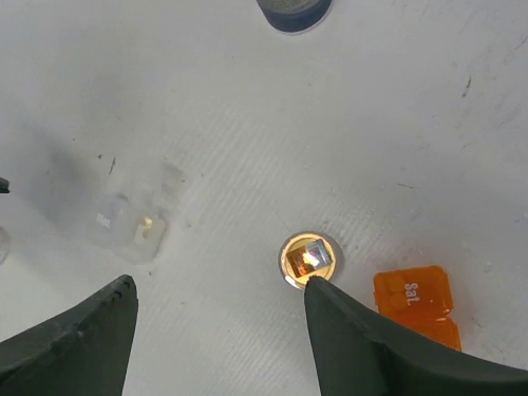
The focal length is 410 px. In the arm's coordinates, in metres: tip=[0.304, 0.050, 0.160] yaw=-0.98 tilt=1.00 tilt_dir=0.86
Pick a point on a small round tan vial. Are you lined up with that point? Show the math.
Small round tan vial: pixel (309, 253)
Going straight down, the gripper lands at: (299, 275)
Gap right in the picture ≈ 0.006 m
Gap up in the picture ≈ 0.015 m
Picture right, in the arm's axes = (cos(yaw), sin(yaw)) = (cos(-0.98), sin(-0.98)) = (0.557, -0.830)
Picture up, in the arm's axes = (-sin(yaw), cos(yaw)) = (0.830, 0.557)
Move = gap right * picture right + gap up * picture up = 0.006 * (0.557, -0.830) + 0.015 * (0.830, 0.557) = (0.016, 0.003) m
Goal = tip + move = (0.304, 0.050) + (0.016, 0.003) = (0.320, 0.053) m
Length of the move = sqrt(0.016^2 + 0.003^2) = 0.016 m
Lined up (within 0.02 m)? 0.016 < 0.02, so yes
